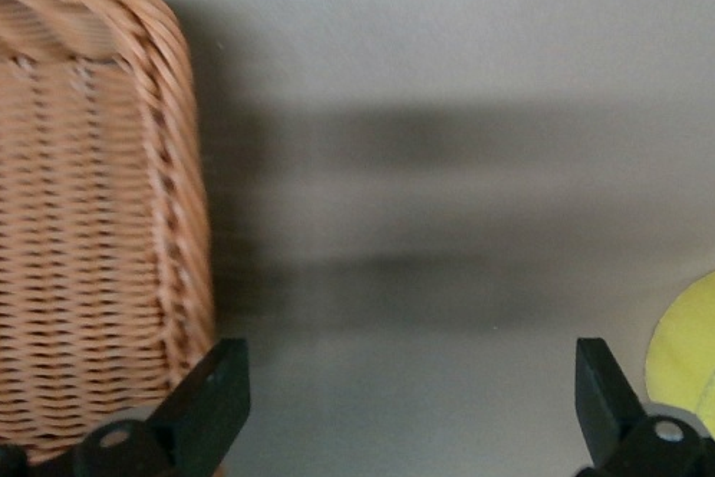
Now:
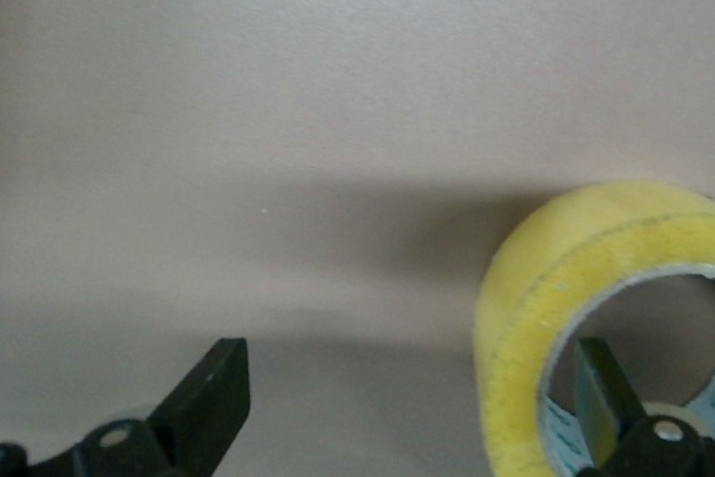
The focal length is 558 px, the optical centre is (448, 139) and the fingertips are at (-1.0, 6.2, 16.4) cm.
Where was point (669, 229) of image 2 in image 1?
out of view
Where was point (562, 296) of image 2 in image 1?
out of view
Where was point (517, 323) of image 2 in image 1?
[708, 394]
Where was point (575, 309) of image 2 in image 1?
out of view
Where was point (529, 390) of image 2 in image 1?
out of view
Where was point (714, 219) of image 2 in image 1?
out of view
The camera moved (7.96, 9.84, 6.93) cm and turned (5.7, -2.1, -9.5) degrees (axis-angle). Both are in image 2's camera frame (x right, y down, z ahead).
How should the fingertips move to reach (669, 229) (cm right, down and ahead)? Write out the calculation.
Same point in image 1: out of view, so can't triangulate
Depth ≈ 14.6 cm
Right of the camera = (x - centre x) * depth / focal length = (669 - 448) * 14.6 / 558 = 5.8 cm
Down from the camera = (y - centre y) * depth / focal length = (229 - 139) * 14.6 / 558 = 2.4 cm
Offset = (right, down, depth) - fingertips = (5.8, 2.4, 14.6) - (-1.0, 6.2, 16.4) = (6.8, -3.8, -1.8) cm
If I closed now, would that point be between the fingertips? no
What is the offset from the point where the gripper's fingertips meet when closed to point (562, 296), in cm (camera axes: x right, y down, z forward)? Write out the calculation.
Same point in image 1: out of view, so can't triangulate
Depth ≈ 14.8 cm
Right of the camera = (x - centre x) * depth / focal length = (562 - 448) * 14.8 / 558 = 3.0 cm
Down from the camera = (y - centre y) * depth / focal length = (296 - 139) * 14.8 / 558 = 4.2 cm
Offset = (right, down, depth) - fingertips = (3.0, 4.2, 14.8) - (-1.0, 6.2, 16.4) = (4.0, -2.0, -1.6) cm
If I closed now, would that point be between the fingertips? no
